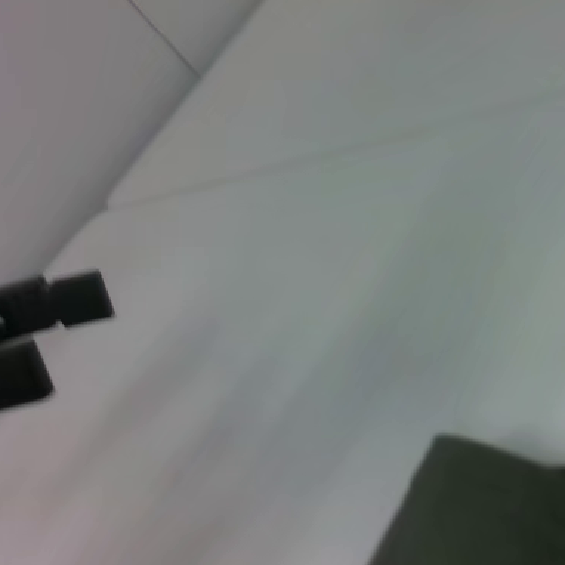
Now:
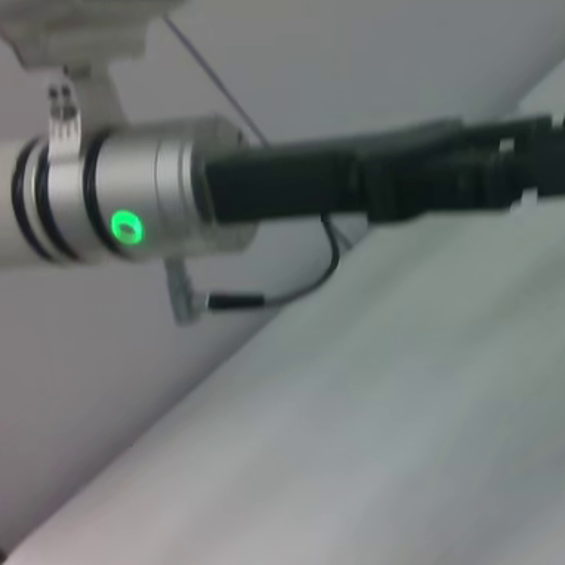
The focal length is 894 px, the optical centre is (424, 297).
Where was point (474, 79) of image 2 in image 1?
[54, 181]
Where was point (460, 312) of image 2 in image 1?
[49, 457]
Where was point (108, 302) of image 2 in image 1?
out of view
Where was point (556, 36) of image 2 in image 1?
[137, 125]
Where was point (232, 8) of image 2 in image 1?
out of view
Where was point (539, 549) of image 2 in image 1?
out of view
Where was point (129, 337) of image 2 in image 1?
out of view
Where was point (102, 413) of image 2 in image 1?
out of view
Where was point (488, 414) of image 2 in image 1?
out of view
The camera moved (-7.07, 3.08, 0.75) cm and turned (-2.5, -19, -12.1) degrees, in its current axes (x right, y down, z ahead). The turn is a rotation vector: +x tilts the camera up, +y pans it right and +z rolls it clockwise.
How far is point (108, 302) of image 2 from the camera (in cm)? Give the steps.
In image 1: out of view, so can't triangulate
Depth ≈ 76.8 cm
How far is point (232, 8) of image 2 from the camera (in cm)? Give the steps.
In image 1: out of view, so can't triangulate
Depth ≈ 78.4 cm
